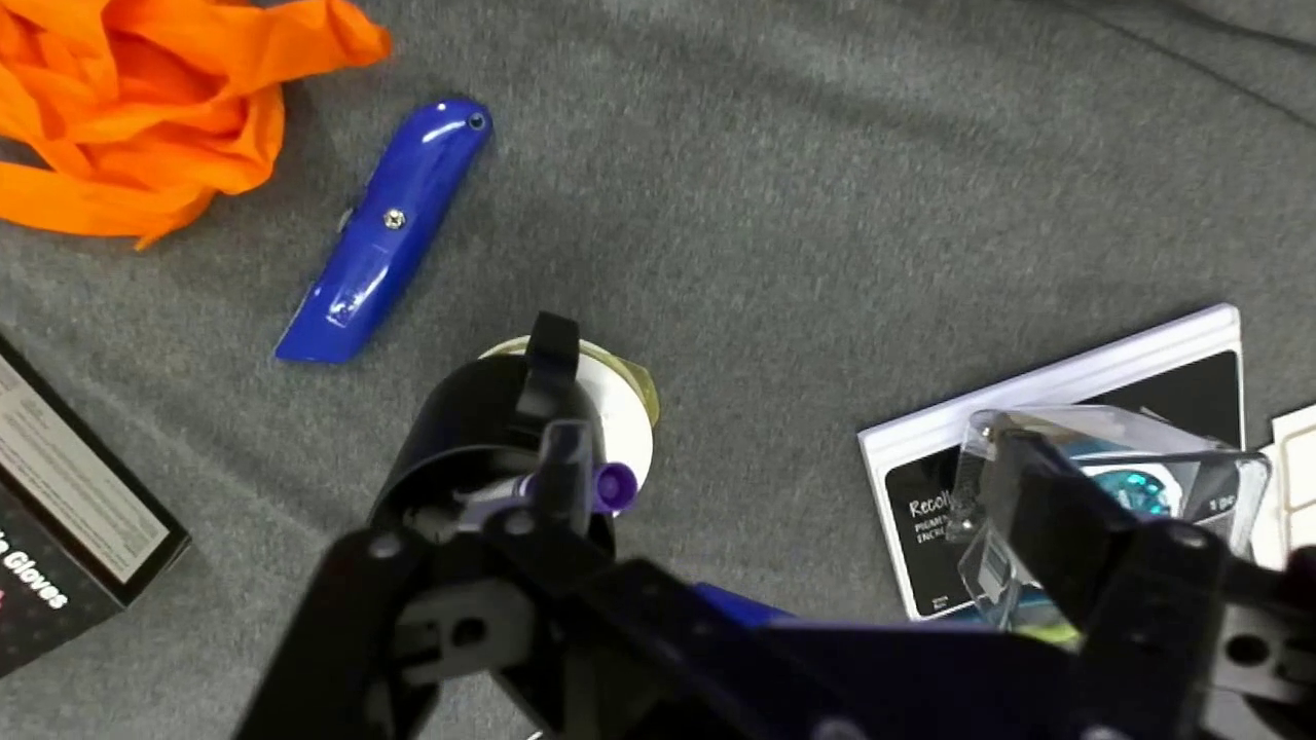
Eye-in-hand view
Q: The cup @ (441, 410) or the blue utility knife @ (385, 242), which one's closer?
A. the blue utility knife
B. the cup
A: B
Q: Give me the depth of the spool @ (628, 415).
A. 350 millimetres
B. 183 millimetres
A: A
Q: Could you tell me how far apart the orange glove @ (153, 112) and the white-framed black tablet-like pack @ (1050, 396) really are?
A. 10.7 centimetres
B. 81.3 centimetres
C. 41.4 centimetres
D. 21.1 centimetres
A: C
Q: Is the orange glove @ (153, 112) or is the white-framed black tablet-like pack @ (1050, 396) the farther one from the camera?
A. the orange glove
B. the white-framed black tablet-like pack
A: B
